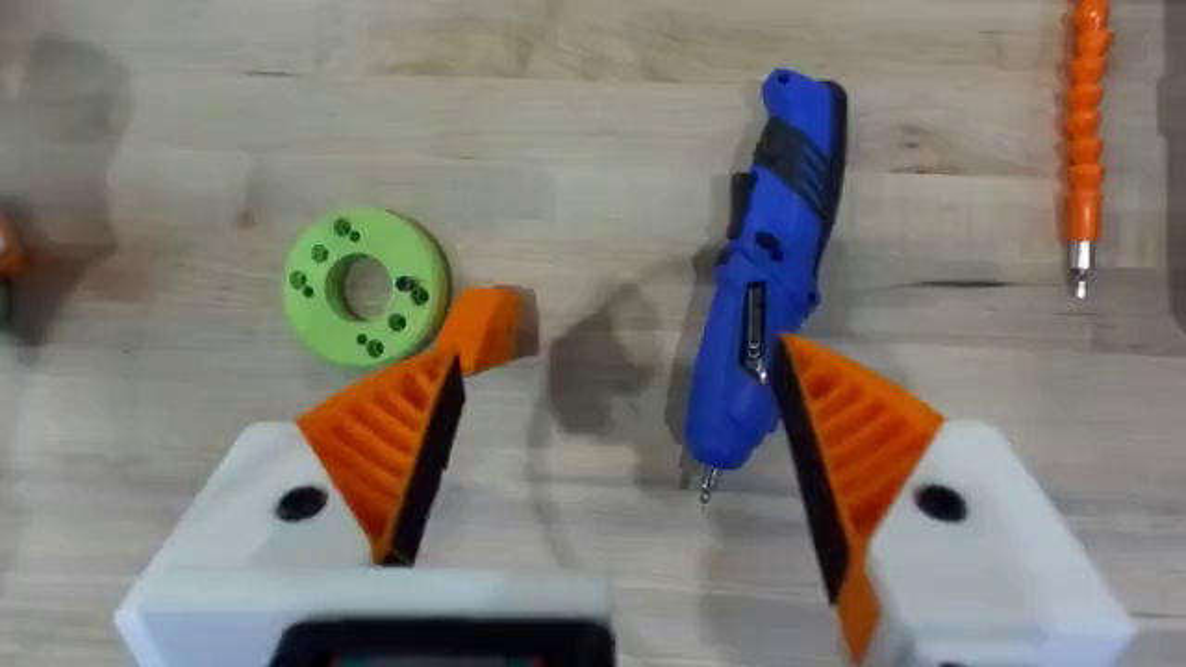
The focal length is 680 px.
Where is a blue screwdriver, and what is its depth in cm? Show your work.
Location: (788, 186)
Opposite edges: (729, 470), (809, 77)
Size in pixels = √((809 − 729)² + (470 − 77)²) = 401 px
Real size ≈ 19.9 cm
Depth = focal length × real size / size in pixels = 680 × 19.9 / 401 = 33.7 cm
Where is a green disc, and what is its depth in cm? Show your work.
Location: (353, 234)
Opposite edges: (285, 293), (447, 279)
Size in pixels = √((447 − 285)² + (293 − 279)²) = 163 px
Real size ≈ 9.0 cm
Depth = focal length × real size / size in pixels = 680 × 9.0 / 163 = 37.5 cm
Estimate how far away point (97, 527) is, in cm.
40.8
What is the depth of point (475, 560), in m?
0.391
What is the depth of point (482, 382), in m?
0.387
